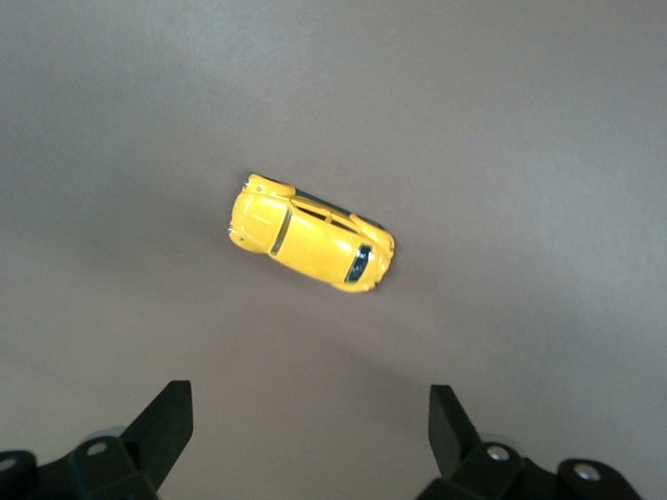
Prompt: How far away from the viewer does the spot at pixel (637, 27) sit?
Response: 0.23 meters

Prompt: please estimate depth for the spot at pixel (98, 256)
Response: 0.28 meters

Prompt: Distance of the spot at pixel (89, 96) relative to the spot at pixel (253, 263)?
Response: 0.15 meters

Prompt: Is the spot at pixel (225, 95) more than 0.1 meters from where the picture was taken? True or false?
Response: True

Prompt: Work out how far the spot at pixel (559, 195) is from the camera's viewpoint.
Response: 0.25 meters

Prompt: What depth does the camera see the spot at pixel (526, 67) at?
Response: 0.24 meters

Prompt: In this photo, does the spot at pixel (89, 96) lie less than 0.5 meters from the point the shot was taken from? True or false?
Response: True

